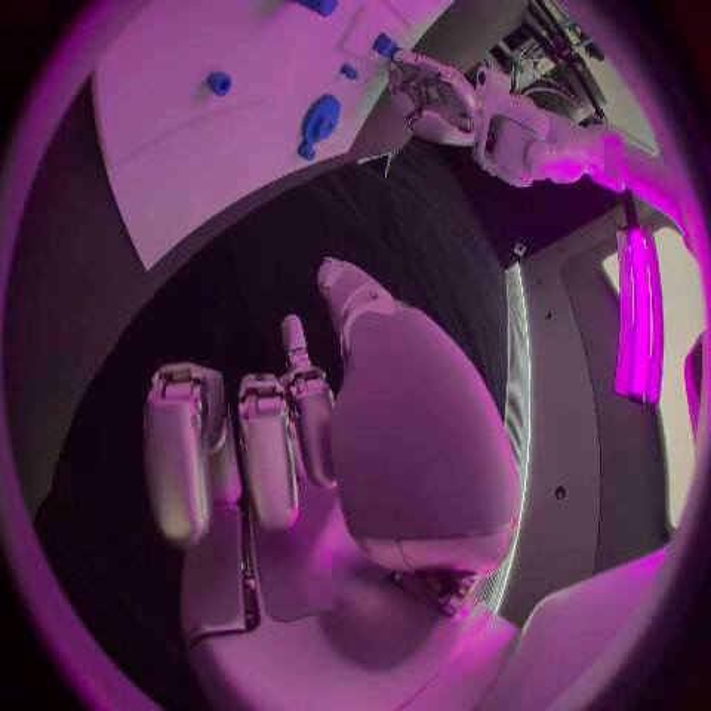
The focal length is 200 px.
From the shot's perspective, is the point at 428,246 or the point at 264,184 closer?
the point at 264,184

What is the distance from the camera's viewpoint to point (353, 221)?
836 millimetres

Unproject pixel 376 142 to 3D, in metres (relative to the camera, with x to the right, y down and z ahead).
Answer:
(0.068, -0.432, 0.395)

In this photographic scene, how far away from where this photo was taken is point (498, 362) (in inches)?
56.80

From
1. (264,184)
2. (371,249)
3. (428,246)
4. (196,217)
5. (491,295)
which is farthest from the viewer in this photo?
(491,295)

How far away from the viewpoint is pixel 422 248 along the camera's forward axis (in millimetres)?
1109

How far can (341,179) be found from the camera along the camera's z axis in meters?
0.84

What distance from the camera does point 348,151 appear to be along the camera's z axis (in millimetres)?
337

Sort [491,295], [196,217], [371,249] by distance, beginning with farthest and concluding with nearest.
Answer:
[491,295]
[371,249]
[196,217]

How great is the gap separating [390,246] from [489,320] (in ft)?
3.80

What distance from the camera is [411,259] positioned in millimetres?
1018

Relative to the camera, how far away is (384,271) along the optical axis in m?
0.89

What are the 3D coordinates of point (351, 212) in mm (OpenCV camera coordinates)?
(7, -535, 844)

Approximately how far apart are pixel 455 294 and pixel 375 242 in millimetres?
686

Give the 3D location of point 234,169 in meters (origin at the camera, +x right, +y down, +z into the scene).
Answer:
(-0.124, -0.159, 0.157)

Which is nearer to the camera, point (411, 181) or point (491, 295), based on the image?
point (411, 181)

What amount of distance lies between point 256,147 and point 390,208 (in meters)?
1.04

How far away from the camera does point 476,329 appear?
4.273 ft

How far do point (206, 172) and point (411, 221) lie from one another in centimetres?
121.8

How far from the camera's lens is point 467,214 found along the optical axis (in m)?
1.76

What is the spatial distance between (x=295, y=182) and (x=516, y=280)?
2753 mm

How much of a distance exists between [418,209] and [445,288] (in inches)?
18.72

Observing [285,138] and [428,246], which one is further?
[428,246]
